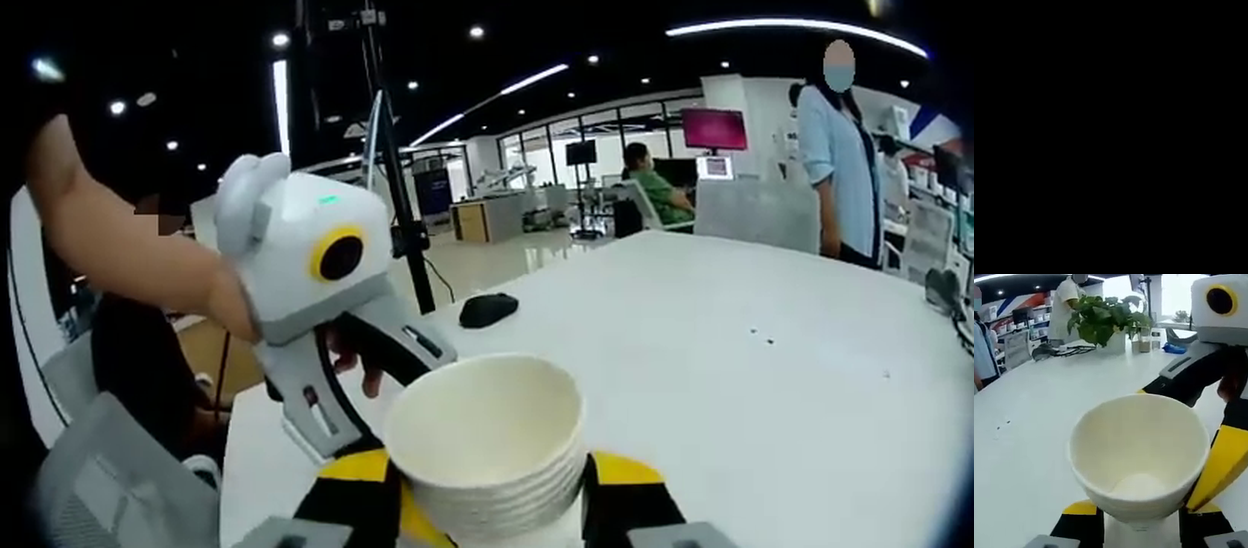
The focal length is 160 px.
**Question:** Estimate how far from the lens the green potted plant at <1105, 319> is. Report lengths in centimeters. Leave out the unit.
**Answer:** 58.8

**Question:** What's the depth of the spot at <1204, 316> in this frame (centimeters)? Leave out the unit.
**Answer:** 10.9

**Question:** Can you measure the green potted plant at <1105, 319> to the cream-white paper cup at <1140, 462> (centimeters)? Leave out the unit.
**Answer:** 62.7

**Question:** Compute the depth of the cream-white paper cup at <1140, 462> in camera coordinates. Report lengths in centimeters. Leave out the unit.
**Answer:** 11.3

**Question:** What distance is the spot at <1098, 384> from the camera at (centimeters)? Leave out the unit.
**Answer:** 46.1

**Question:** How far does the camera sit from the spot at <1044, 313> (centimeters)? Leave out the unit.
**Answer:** 459.5

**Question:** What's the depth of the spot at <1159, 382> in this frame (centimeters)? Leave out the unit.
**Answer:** 14.0

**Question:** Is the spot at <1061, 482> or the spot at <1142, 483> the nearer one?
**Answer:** spot at <1142, 483>

